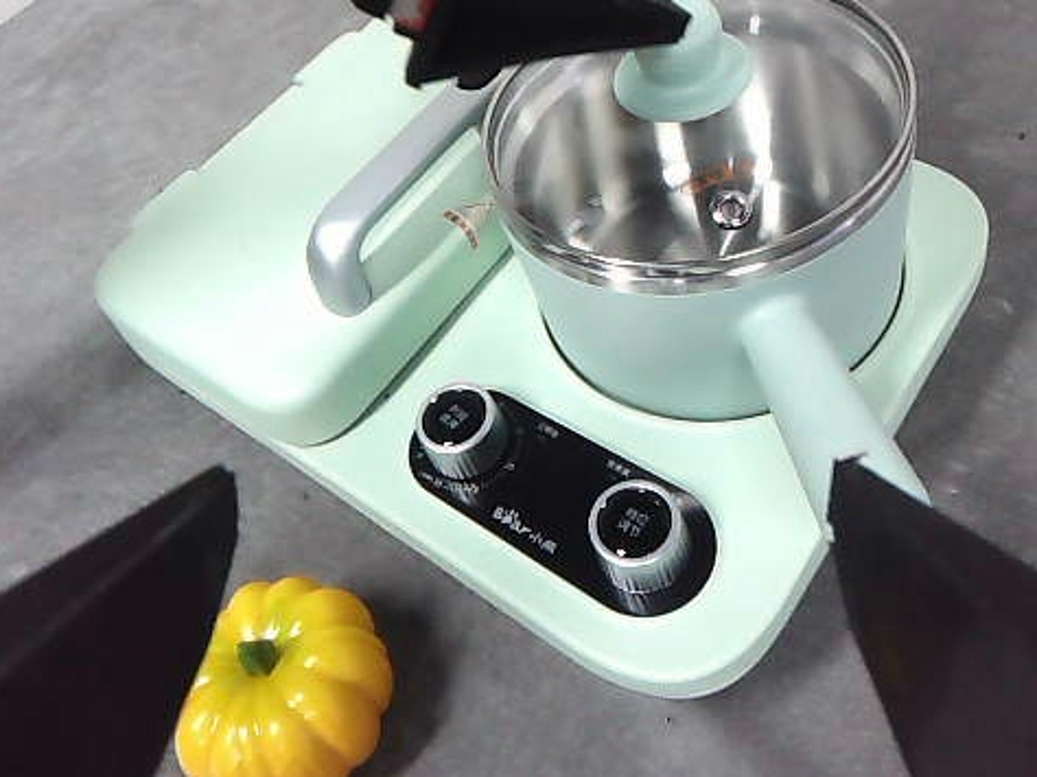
Operator: Which of the two, the lid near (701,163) or the knob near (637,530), is physically smaller?
Robot: The knob
Operator: Which 3D move takes the lid near (701,163) to the knob near (637,530), stated as camera left/right, up/down and forward/back distances?
Robot: 2.5 centimetres left / 12.8 centimetres down / 1.8 centimetres back
